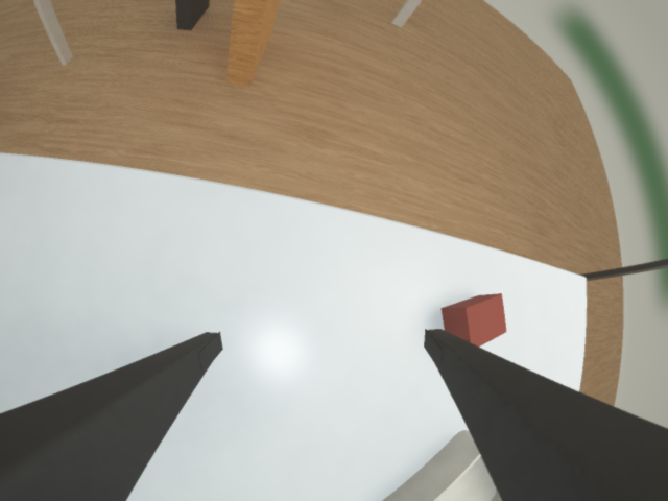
Please compute the straight-line distance between the block at (476, 318) and point (466, 92). Give it in millimetres. Number only.
2082
Could you estimate how far the block at (476, 318) is from the camera? Give it in millimetres. Number only.
168
Which is nearest the camera out of point (351, 356) and point (466, 92)?
point (351, 356)
i need the depth for point (351, 361)
Give it in millimetres. Number only.
161
Distance from point (443, 95) to point (314, 153)? Give it in millimetres. Number only.
1056
Say how far point (340, 120) is from point (351, 356). Give it in millimetres. Number only.
1265
Find the depth of point (340, 120). Give it in millimetres. Number only.
1234
